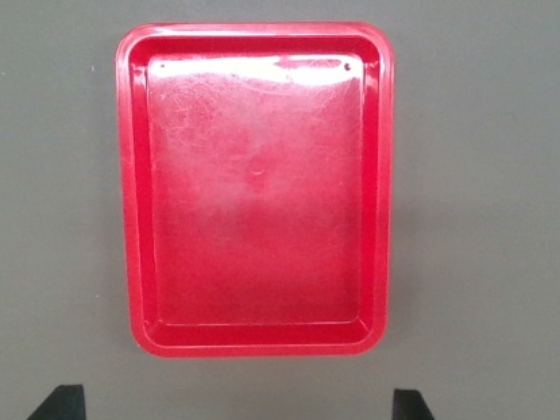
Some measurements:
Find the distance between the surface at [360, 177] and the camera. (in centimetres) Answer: Roughly 54.3 cm.
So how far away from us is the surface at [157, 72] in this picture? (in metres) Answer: It's about 0.521 m away.
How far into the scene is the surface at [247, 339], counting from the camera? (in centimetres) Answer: Depth: 55.0 cm.
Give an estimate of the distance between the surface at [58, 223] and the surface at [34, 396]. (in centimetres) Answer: ~20.1 cm
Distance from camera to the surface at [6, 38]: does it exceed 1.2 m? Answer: No
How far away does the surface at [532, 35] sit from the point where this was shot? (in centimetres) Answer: Its depth is about 52.4 cm.
